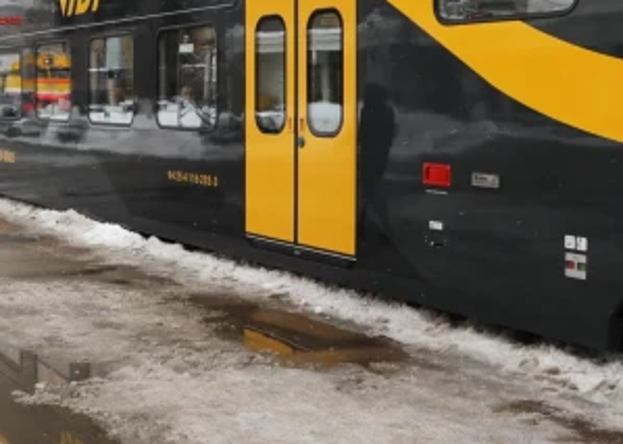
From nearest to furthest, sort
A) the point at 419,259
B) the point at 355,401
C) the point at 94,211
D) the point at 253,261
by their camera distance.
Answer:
the point at 355,401 → the point at 419,259 → the point at 253,261 → the point at 94,211

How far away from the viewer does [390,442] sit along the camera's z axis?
16.4 ft

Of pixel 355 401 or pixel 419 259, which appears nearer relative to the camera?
pixel 355 401

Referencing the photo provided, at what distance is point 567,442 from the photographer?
16.6 feet

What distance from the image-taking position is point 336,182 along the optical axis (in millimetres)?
7412

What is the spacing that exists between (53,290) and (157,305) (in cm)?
101

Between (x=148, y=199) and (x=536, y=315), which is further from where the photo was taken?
(x=148, y=199)

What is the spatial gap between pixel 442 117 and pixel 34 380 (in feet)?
9.15

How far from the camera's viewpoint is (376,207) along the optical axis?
7.09 metres

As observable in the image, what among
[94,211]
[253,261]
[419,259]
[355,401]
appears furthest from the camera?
[94,211]

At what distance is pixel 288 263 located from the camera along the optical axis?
8.08 meters

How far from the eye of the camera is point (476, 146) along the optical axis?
6342mm

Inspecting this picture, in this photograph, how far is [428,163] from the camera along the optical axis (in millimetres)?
6676

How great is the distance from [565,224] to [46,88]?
7503 mm

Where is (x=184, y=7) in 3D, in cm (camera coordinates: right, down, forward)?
(-107, -181, 909)

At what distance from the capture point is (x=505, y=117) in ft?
20.1

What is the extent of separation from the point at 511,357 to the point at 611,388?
732mm

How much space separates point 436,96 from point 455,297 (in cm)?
119

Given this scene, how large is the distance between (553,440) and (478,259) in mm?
1498

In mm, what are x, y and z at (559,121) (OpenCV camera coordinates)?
(1283, -525, 5813)

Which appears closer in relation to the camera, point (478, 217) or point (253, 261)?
point (478, 217)

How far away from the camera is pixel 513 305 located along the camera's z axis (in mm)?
6200

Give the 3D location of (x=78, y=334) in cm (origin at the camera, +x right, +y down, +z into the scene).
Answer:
(-148, 71, 691)
